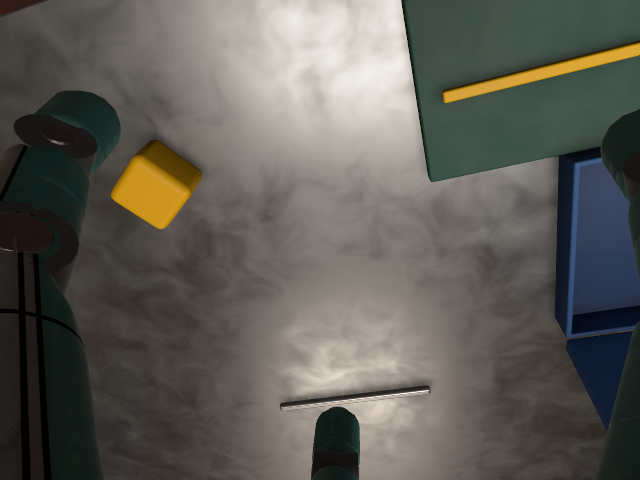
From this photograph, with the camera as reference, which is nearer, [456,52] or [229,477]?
[456,52]

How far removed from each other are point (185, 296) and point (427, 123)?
0.350m

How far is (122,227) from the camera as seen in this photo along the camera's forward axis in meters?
0.481

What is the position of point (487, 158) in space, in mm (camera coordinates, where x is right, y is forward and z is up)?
(152, 391, 74)

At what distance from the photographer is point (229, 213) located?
46.2 centimetres

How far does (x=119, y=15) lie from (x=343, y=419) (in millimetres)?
367

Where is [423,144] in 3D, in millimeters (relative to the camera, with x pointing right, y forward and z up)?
(96, 398, 88)

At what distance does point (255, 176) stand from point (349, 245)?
127 millimetres

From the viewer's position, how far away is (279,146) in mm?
416

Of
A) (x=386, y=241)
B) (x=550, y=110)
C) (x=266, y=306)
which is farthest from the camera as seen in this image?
(x=266, y=306)

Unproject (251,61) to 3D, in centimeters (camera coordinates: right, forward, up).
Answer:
(-6.0, 37.5, 15.5)

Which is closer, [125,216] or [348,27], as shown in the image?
[348,27]

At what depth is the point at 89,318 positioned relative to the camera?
0.566 metres

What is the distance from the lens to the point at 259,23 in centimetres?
35.8

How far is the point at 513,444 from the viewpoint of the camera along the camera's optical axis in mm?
662

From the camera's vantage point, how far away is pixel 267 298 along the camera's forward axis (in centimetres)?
52.7

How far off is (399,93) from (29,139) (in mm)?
339

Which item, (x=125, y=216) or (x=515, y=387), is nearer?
(x=125, y=216)

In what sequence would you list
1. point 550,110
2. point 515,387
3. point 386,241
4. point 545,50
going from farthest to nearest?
point 515,387, point 386,241, point 550,110, point 545,50

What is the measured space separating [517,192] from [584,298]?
0.166 m

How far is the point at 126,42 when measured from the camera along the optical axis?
372mm

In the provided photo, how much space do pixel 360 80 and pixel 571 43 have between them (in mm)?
166

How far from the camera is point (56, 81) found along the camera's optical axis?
39.5cm
